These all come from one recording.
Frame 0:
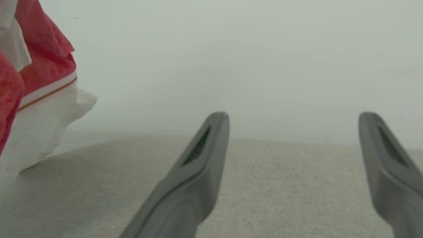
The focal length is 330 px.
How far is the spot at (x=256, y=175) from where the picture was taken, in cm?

approximately 41 centimeters

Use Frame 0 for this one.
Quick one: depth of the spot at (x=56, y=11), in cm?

approximately 72 centimeters

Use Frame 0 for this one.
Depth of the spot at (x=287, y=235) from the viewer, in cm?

approximately 32 centimeters

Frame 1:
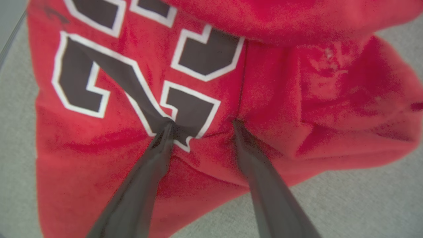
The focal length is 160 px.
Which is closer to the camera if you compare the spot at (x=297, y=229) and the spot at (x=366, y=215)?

the spot at (x=297, y=229)

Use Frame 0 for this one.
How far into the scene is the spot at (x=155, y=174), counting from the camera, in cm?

approximately 44 centimeters

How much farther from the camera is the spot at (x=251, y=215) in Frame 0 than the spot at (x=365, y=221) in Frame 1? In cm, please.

23 centimeters

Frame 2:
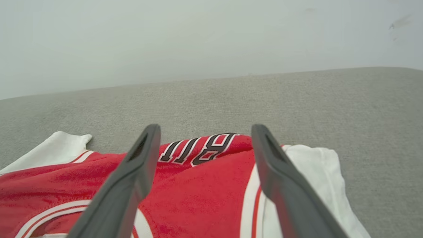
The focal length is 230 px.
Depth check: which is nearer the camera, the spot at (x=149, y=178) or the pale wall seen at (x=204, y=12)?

the spot at (x=149, y=178)

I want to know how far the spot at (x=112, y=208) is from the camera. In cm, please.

approximately 7 centimeters

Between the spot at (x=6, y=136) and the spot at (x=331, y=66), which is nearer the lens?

the spot at (x=6, y=136)

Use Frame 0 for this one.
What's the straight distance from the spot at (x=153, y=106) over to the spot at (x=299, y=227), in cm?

approximately 50 centimeters

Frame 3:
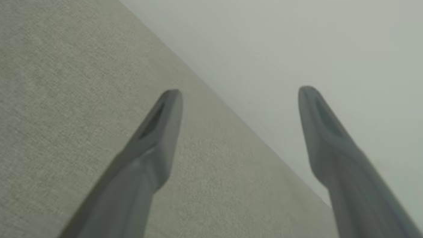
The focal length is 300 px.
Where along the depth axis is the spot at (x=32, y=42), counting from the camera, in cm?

approximately 26 centimeters

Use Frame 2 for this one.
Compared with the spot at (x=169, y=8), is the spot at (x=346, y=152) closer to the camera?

yes

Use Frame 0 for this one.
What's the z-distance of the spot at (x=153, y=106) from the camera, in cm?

approximately 75 centimeters

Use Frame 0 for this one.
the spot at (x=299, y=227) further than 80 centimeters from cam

no

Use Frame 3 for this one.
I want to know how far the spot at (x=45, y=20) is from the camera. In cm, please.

approximately 28 centimeters

